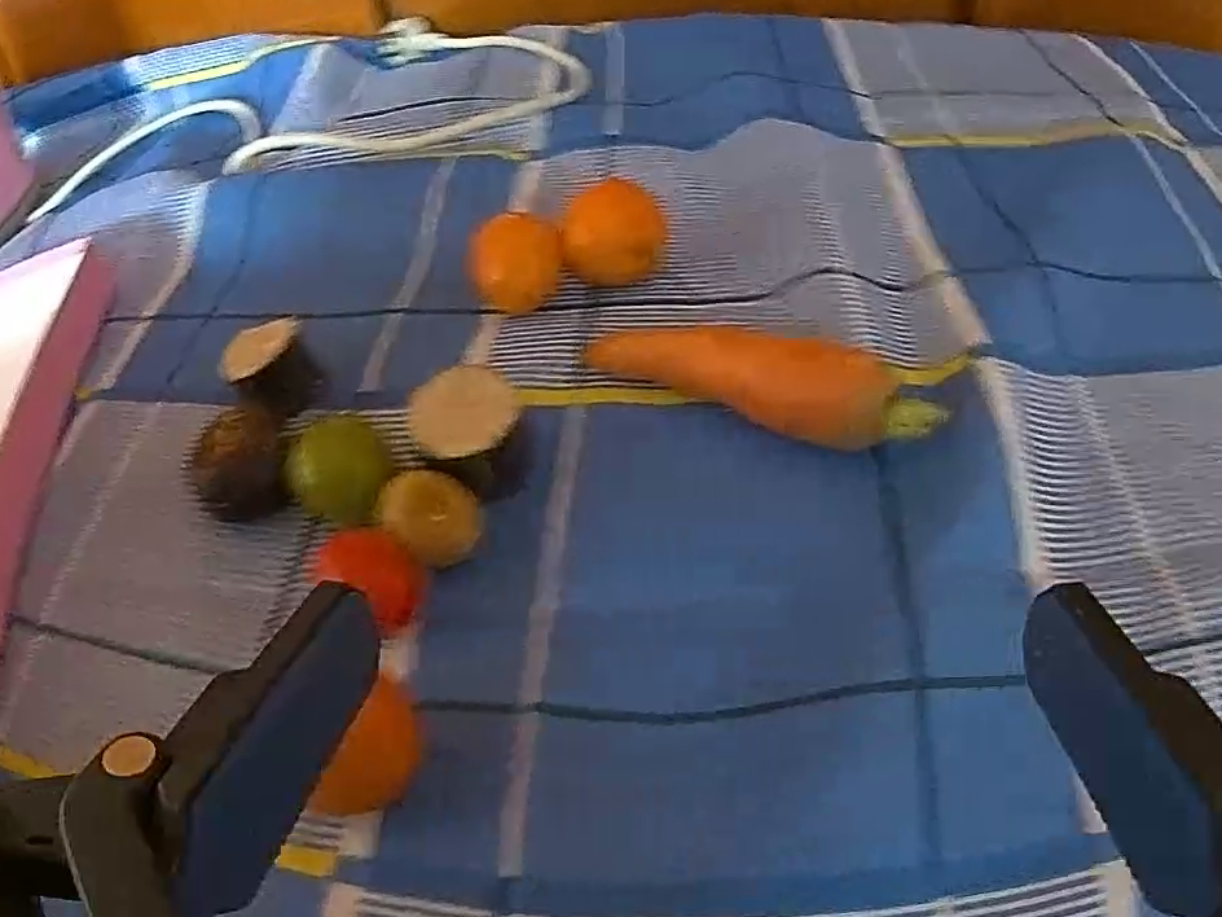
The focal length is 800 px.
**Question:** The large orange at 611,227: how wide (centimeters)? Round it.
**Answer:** Roughly 4 centimeters.

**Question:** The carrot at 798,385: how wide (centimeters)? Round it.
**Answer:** Roughly 3 centimeters.

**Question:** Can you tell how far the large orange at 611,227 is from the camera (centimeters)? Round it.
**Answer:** Roughly 28 centimeters.

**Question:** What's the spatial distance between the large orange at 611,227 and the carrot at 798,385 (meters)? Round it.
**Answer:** Roughly 0.10 meters.

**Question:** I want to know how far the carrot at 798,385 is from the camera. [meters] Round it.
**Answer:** Roughly 0.23 meters.

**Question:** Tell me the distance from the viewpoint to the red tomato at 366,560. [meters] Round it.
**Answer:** Roughly 0.19 meters.

